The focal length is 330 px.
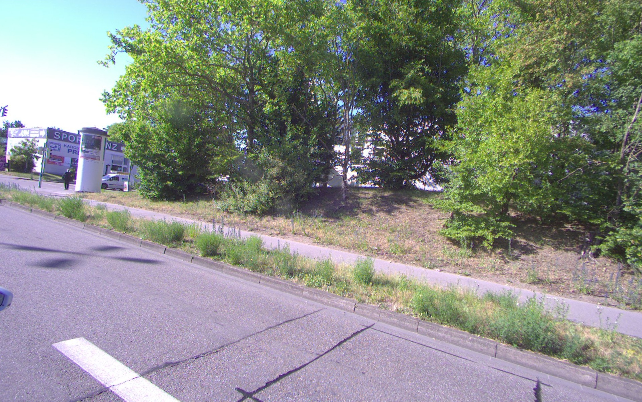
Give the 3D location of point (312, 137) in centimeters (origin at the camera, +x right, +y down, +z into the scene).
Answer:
(-47, -334, 1577)

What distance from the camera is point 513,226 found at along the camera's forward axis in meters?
9.33

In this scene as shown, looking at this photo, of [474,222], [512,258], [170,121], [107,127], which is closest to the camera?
[512,258]

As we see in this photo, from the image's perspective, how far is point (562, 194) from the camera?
30.3ft

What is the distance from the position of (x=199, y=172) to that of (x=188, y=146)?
1487 mm

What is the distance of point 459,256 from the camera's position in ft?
30.8

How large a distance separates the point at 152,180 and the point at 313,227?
9.52 meters

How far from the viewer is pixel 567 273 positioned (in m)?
8.28

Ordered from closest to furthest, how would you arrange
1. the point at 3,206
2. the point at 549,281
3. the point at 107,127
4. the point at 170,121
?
1. the point at 549,281
2. the point at 3,206
3. the point at 170,121
4. the point at 107,127

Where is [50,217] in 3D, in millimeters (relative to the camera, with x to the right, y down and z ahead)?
(-9236, 250, 11190)

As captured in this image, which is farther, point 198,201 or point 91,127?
point 91,127

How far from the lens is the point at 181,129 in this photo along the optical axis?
1668cm

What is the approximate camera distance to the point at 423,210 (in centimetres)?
1273

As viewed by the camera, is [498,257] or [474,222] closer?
[498,257]

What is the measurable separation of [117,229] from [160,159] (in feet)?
27.8

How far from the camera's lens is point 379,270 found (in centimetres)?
762

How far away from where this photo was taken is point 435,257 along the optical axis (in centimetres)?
942

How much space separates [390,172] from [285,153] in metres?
4.99

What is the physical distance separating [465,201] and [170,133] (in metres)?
13.6

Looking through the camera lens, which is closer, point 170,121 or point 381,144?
point 381,144

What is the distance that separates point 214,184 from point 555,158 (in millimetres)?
15259

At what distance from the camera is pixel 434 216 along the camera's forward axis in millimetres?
12140

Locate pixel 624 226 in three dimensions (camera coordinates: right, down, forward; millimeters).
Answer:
(7721, 397, 8443)
